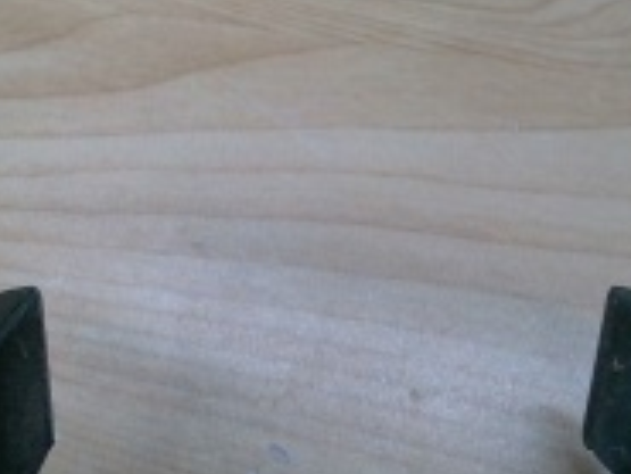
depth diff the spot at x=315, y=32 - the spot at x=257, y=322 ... 0.037m
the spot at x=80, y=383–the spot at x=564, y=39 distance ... 0.113m
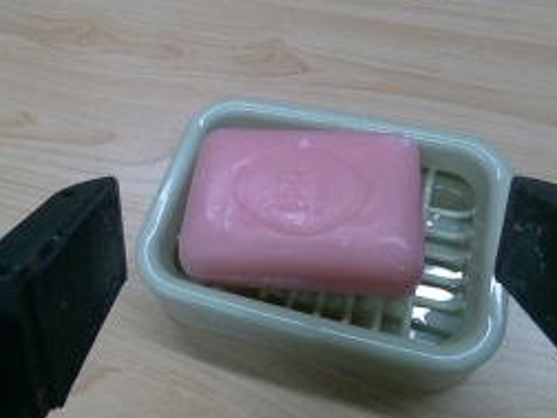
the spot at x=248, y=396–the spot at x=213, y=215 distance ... 0.067m
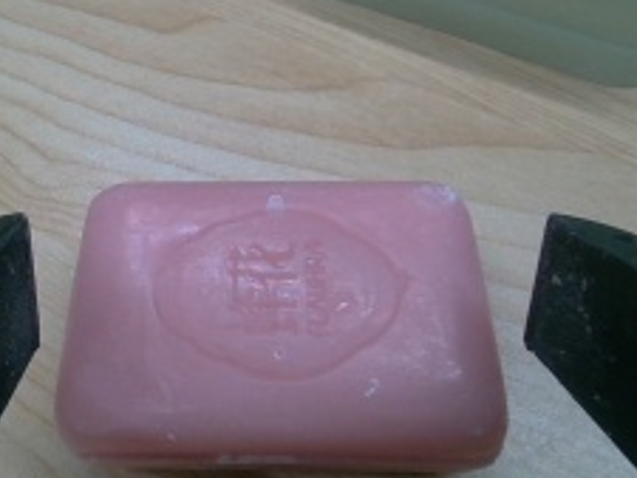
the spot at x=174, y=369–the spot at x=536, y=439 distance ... 0.075m
